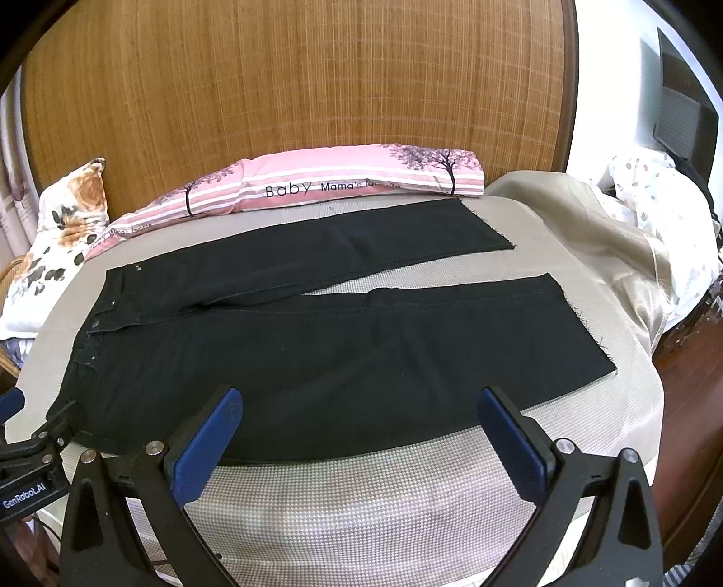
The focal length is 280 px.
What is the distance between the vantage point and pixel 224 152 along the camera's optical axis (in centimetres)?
53.7

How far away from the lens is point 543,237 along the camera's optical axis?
0.47 meters

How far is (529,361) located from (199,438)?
315 mm

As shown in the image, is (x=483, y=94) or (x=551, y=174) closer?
(x=483, y=94)

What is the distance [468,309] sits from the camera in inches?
12.96

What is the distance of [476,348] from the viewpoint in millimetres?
287

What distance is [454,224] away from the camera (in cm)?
46.0

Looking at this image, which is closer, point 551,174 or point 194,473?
point 194,473

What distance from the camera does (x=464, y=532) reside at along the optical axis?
15.8 centimetres

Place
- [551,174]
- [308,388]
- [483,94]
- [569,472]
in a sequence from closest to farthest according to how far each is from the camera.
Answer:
[569,472], [308,388], [483,94], [551,174]

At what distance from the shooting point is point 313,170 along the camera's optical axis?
46.9 centimetres

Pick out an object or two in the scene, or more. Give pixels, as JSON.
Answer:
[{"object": "beige blanket", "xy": [609, 252]}]

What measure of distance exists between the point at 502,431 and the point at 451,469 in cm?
15.0

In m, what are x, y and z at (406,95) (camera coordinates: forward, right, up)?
(0.462, 0.097, 0.450)

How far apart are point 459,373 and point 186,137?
0.75 m

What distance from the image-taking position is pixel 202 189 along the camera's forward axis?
47.6cm

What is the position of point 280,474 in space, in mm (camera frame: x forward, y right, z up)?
(201, -69, -145)

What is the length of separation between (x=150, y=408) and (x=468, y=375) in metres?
0.34
